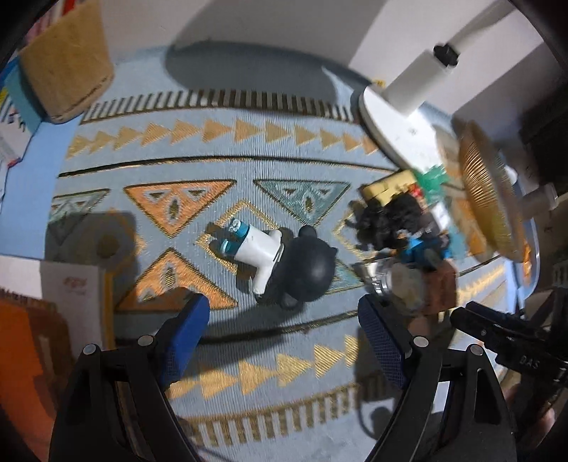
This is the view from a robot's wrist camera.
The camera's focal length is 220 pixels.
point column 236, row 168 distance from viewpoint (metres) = 0.156
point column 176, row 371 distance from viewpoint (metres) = 0.064
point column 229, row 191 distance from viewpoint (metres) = 0.150
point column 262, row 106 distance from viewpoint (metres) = 0.180
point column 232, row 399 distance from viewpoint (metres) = 0.113
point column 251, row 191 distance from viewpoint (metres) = 0.155
